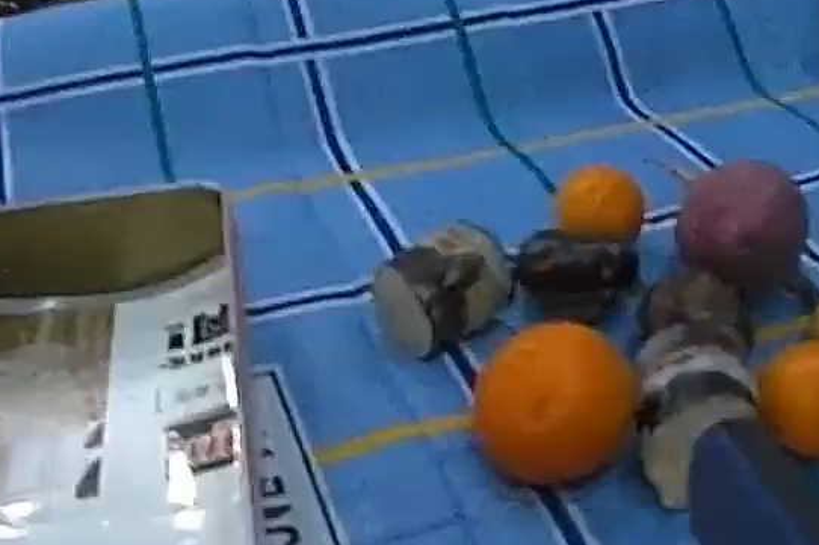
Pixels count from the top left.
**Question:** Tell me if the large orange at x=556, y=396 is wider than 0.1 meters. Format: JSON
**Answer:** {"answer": false}

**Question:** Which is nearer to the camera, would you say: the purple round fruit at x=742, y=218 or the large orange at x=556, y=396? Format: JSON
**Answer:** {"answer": "large orange"}

